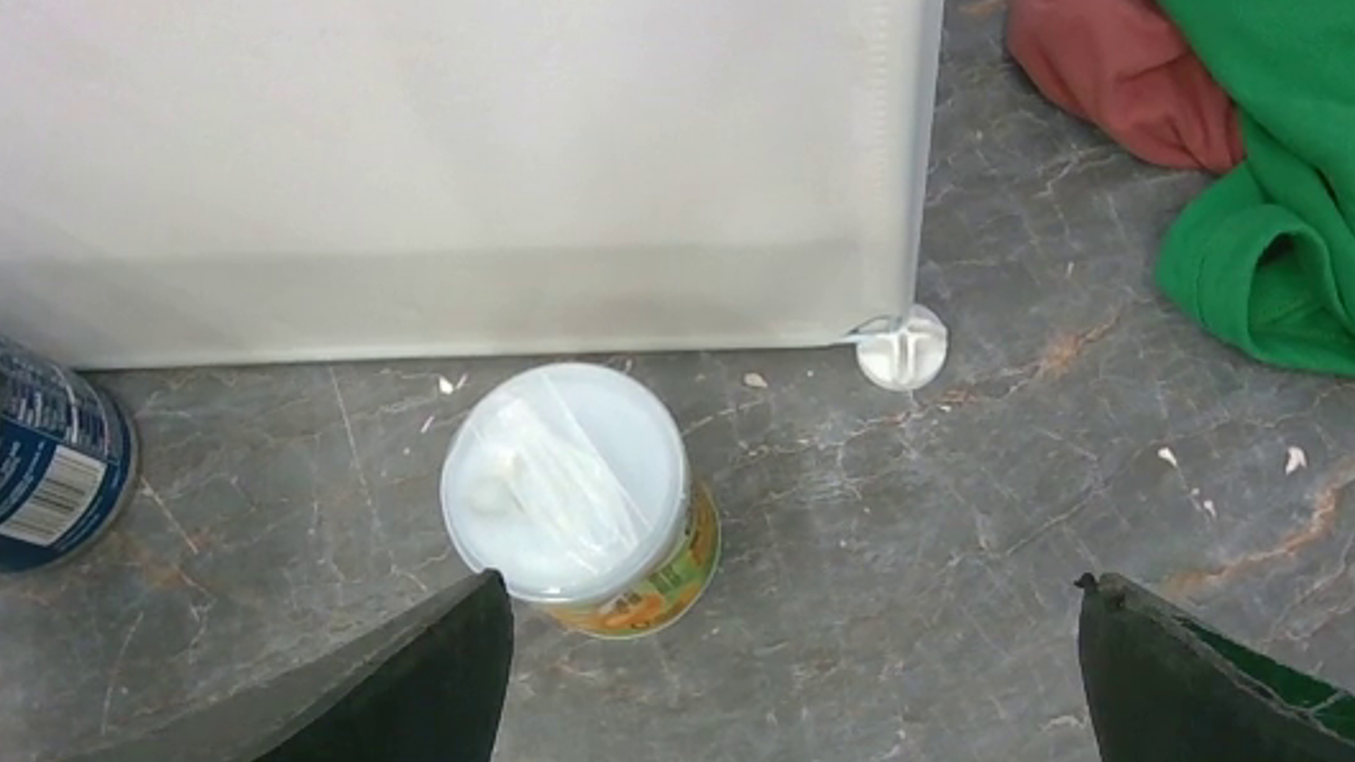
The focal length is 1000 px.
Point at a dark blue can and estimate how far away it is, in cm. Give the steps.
Location: (62, 441)
Endpoints: (61, 366), (61, 558)
Size in pixels = 558 − 366 = 192 px
Physical size ≈ 7.4 cm
Distance = focal length × physical size ÷ size in pixels = 1000 × 7.4 ÷ 192 = 38.5 cm
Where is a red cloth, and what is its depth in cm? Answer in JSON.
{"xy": [1100, 49], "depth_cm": 38.3}
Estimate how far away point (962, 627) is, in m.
0.36
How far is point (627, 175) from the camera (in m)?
0.28
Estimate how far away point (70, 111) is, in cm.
24.9
